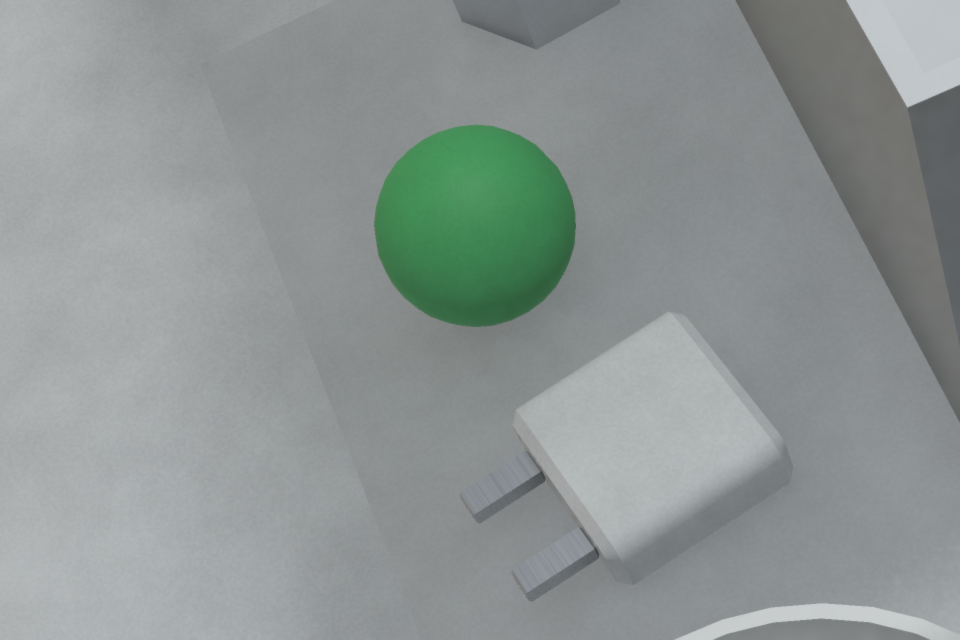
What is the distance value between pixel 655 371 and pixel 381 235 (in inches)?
2.57

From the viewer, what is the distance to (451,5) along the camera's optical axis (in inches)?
23.15

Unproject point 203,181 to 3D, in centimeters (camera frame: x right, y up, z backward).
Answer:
(-6.5, 3.3, -58.1)

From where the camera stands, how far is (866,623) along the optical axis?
0.44 meters

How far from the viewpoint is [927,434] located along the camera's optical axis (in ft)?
1.61

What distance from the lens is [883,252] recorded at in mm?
494

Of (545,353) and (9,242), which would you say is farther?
(9,242)

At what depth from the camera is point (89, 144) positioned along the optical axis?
597 millimetres

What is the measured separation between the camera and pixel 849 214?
1.717ft

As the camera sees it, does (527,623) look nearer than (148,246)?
Yes

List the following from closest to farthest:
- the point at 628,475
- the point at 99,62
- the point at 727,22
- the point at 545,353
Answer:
1. the point at 628,475
2. the point at 545,353
3. the point at 727,22
4. the point at 99,62

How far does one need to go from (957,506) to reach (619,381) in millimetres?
71

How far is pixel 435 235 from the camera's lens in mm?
503

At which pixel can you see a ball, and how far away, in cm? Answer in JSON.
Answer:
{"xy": [475, 225], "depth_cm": 50.1}

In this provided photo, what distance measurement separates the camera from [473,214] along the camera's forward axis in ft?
1.64

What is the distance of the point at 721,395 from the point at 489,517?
2.12 inches

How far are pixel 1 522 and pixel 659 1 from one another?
0.626 feet

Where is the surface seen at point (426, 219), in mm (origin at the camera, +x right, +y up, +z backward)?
(-11, 21, -504)
